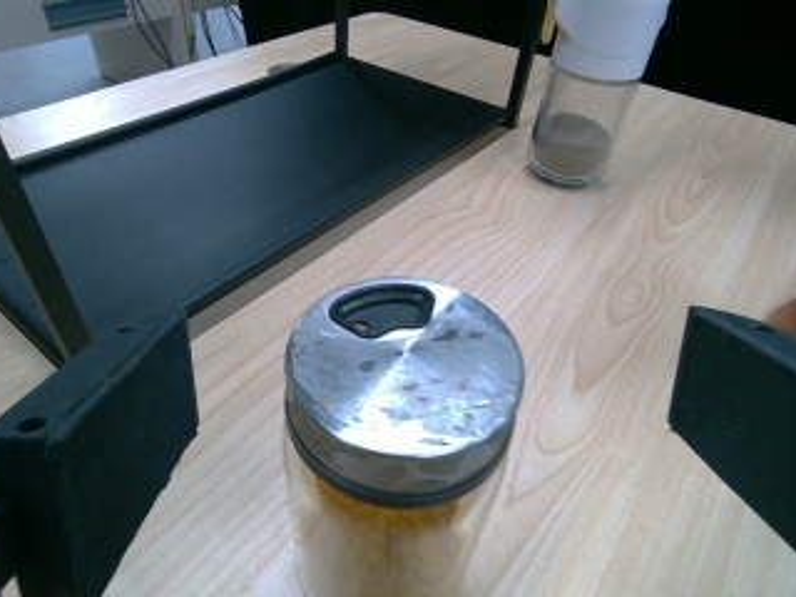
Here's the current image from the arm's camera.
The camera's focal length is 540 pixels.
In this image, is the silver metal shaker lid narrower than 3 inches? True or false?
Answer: True.
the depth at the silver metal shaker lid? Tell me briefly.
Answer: The distance from the camera to the silver metal shaker lid is 5.2 inches.
